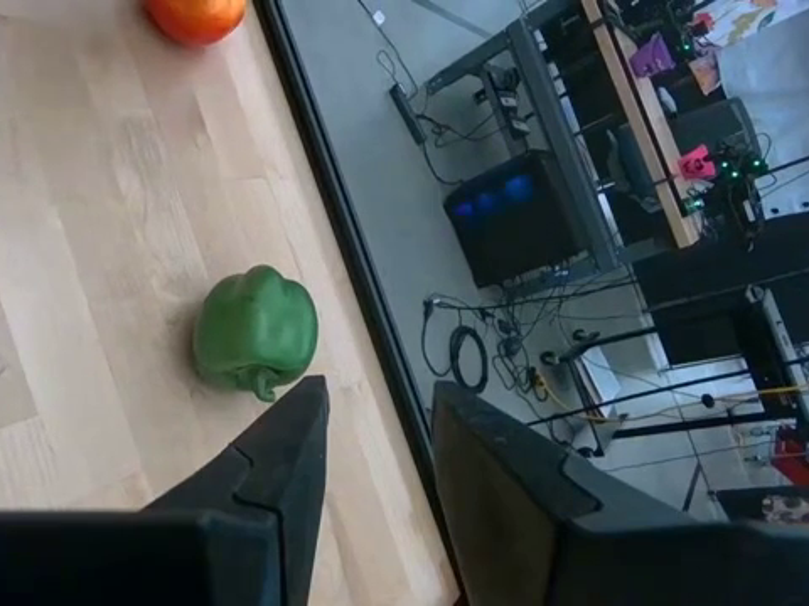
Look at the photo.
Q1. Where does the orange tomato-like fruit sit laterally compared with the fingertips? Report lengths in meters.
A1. Around 0.113 meters left.

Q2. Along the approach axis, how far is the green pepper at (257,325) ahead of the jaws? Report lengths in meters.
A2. Still 0.217 meters.

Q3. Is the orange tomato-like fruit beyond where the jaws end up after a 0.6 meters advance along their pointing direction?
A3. No.

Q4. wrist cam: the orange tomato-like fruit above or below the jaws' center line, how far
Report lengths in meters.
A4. 0.110 meters up in the wrist view.

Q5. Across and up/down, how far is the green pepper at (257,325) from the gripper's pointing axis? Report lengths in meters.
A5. It's 0.060 meters left and 0.075 meters down.

